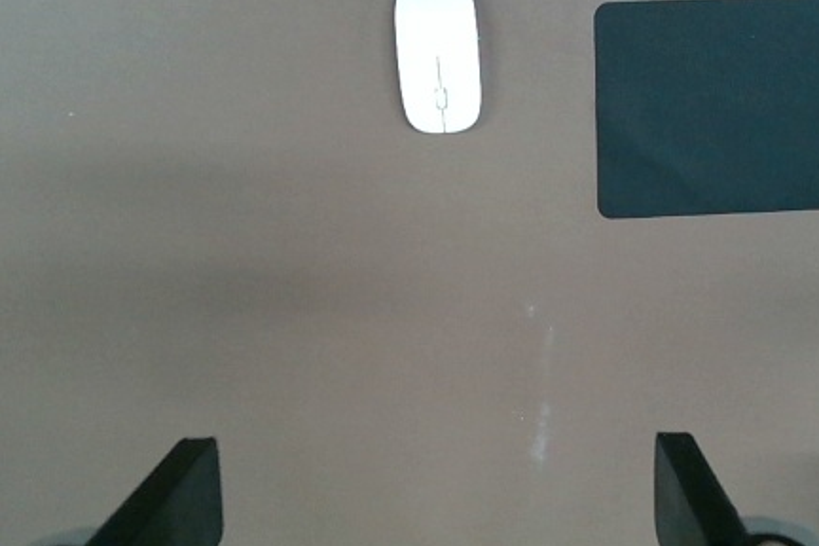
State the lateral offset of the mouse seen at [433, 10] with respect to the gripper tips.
About 1.1 inches left, I think.
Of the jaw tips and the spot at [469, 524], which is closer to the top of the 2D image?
The jaw tips are nearer the top of the 2D image than the spot at [469, 524].
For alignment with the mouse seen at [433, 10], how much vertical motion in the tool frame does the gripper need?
That's 5.7 inches up, gripper frame.
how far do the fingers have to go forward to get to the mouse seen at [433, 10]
About 14.8 inches along the axis.
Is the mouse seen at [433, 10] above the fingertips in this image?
Yes.
